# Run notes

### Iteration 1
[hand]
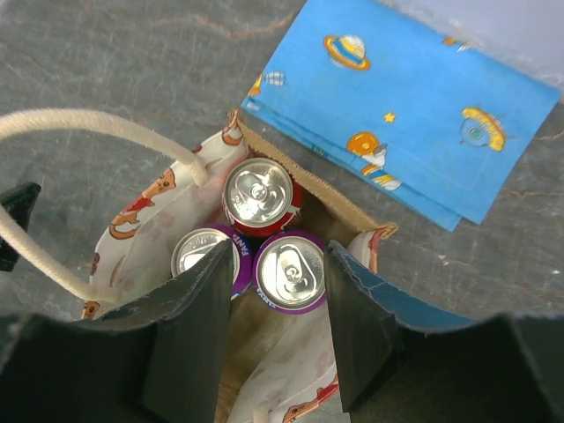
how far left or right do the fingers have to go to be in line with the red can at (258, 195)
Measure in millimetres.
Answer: left: 15
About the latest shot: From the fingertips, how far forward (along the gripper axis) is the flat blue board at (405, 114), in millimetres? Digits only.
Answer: 229

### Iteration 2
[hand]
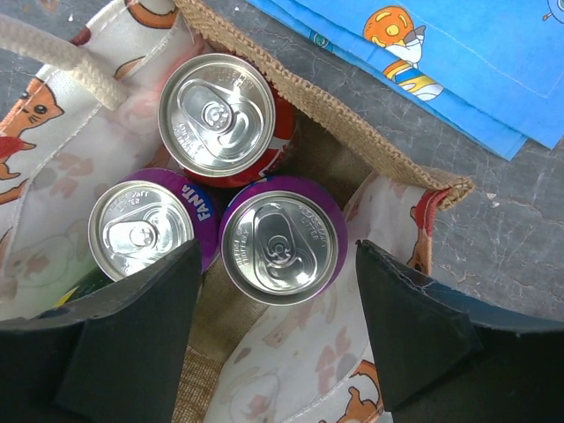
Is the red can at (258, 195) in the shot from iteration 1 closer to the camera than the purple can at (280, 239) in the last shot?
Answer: no

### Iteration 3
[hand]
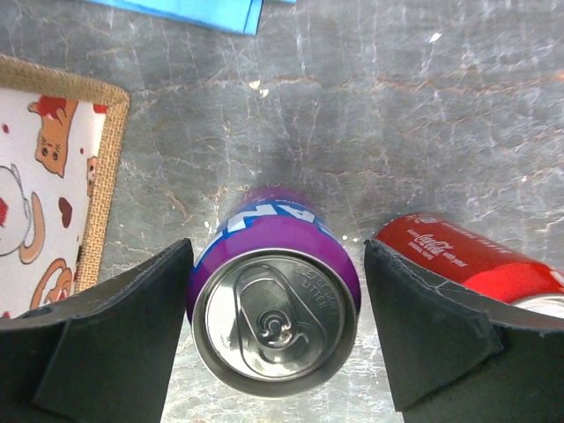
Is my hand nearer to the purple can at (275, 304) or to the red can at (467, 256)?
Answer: purple can

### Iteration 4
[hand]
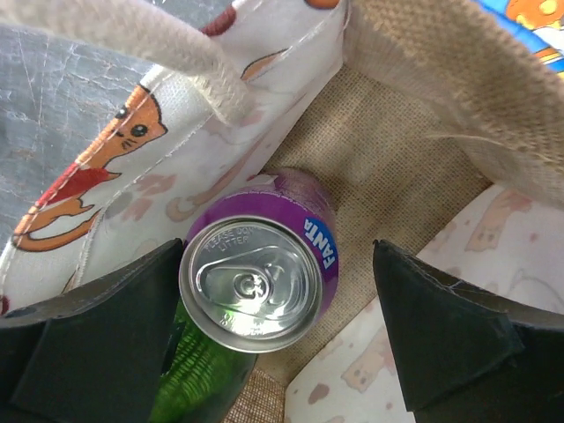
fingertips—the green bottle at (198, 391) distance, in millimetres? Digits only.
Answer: 65
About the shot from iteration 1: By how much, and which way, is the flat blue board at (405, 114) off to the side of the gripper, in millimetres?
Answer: right: 135
